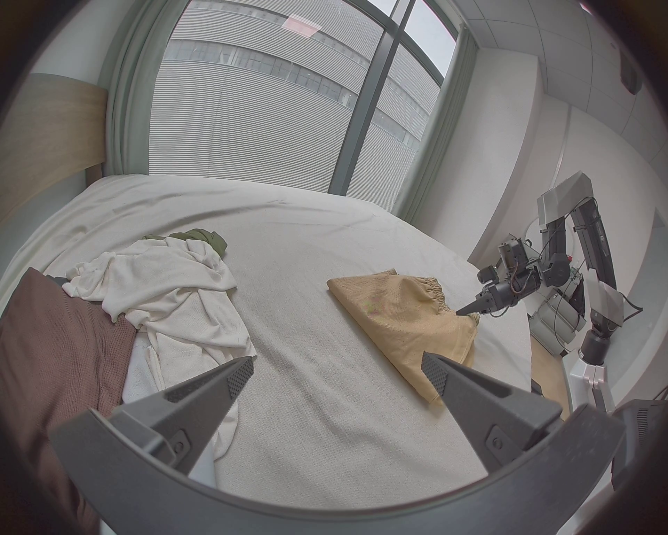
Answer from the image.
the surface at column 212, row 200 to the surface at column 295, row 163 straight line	83.3 cm.
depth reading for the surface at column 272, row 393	16.2 cm.
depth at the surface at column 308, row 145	113.3 cm.
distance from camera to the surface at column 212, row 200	51.7 cm.
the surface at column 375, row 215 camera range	109.4 cm.
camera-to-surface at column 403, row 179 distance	165.8 cm.
